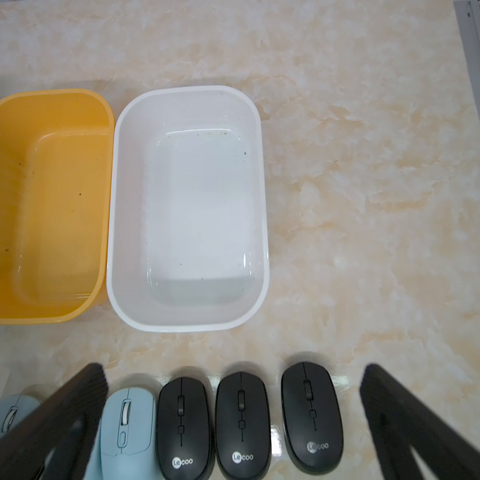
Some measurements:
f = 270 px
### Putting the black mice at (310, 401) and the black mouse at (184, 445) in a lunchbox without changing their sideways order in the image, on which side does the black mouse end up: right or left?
left

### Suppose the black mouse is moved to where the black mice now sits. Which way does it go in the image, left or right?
right

